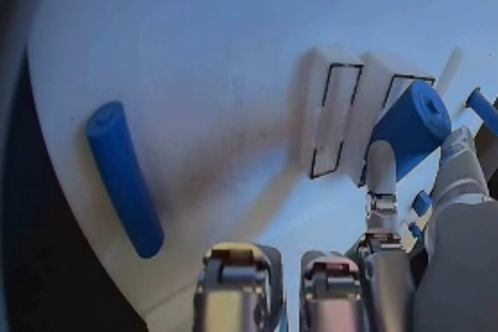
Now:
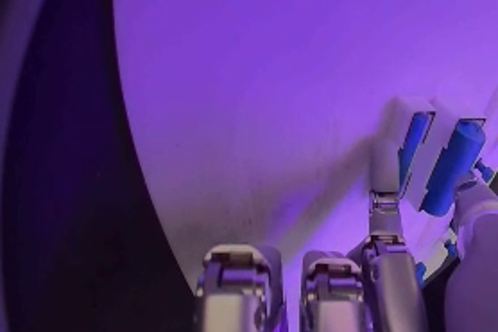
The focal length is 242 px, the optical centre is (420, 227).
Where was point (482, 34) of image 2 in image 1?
out of view
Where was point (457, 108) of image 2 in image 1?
[395, 63]
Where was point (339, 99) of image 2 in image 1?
[238, 51]
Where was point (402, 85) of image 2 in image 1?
[321, 33]
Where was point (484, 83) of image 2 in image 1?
[437, 41]
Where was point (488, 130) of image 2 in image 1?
[446, 96]
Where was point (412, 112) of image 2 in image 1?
[330, 63]
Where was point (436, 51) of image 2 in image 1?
out of view
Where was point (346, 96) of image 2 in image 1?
[247, 46]
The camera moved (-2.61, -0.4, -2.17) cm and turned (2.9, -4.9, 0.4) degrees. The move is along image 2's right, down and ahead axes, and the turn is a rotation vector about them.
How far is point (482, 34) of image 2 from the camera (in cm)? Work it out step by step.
Same point in image 1: out of view, so can't triangulate
Depth by eye ≈ 13.1 cm
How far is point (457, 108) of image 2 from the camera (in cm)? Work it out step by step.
Same point in image 1: (395, 63)
Lens distortion: too large to triangulate
Depth by eye ≈ 14.4 cm
